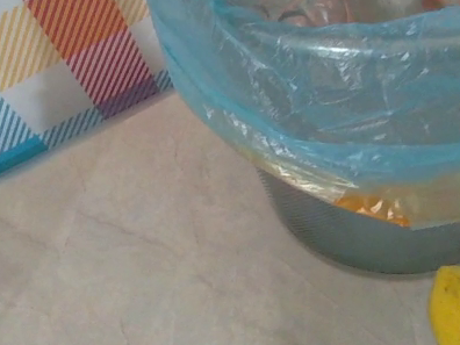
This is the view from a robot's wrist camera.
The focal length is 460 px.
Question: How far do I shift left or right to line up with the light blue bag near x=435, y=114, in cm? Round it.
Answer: 8 cm to the right

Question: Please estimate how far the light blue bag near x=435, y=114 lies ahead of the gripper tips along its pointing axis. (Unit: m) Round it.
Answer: 0.07 m

